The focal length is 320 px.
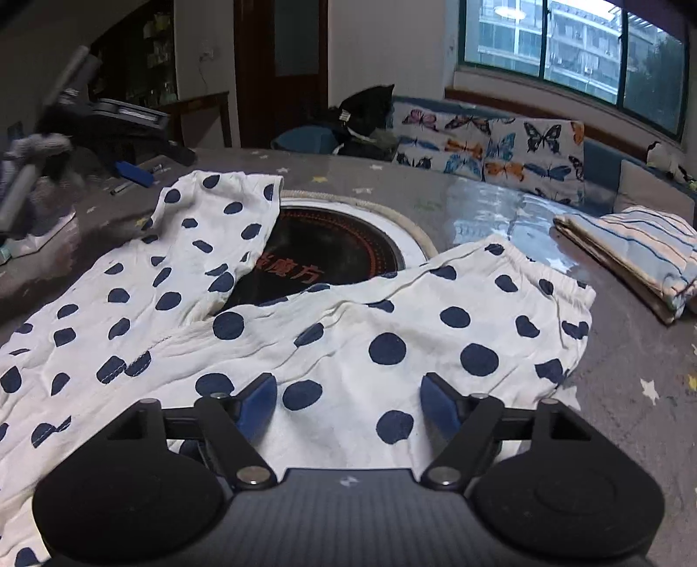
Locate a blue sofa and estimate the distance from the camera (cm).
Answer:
(600, 160), 124.7 cm

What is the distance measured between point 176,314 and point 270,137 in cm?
276.4

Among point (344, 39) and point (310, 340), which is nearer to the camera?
point (310, 340)

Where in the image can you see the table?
(619, 392)

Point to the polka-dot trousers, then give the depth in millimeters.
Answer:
(391, 323), 195 millimeters

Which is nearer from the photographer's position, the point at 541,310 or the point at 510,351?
the point at 510,351

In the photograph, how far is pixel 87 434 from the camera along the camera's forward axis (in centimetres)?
12.6

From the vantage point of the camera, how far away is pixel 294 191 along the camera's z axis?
390mm

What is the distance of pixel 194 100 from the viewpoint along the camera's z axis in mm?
1924

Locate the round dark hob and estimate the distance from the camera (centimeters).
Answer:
(330, 257), 27.1 centimeters

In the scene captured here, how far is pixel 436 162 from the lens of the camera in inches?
58.26

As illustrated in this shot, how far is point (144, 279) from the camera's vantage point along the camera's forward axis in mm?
247

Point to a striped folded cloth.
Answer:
(631, 253)

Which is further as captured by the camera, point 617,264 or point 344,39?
point 344,39

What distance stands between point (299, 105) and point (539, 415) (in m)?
2.67

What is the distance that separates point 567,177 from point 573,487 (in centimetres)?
182.6

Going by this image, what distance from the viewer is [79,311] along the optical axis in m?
0.21

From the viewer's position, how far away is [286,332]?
193 millimetres

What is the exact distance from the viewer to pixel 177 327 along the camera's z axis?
194mm

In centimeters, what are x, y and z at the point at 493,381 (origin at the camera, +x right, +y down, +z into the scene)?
(8.0, 4.4, 16.2)

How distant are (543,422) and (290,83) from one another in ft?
8.96

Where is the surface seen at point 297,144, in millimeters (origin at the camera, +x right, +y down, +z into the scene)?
(-225, -712, 1336)
